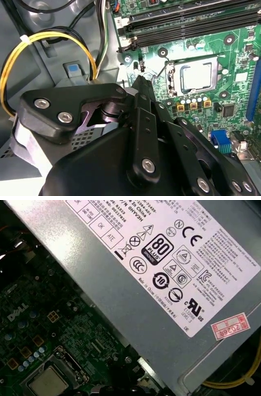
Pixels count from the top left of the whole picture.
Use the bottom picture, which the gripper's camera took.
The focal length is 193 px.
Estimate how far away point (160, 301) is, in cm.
7.8
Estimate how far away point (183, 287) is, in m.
0.079
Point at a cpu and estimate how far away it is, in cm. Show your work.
Position in the image: (48, 384)
Edge pixels: (36, 395), (59, 375)
Apparent size = sqrt((59 - 36)^2 + (395 - 375)^2) = 30 px
Physical size: about 3.3 cm
Distance from the camera = focal length * physical size / apparent size = 193 * 3.3 / 30 = 21.2 cm
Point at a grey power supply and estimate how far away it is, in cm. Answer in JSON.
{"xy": [154, 249], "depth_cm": 8.0}
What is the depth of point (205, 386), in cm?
17.0
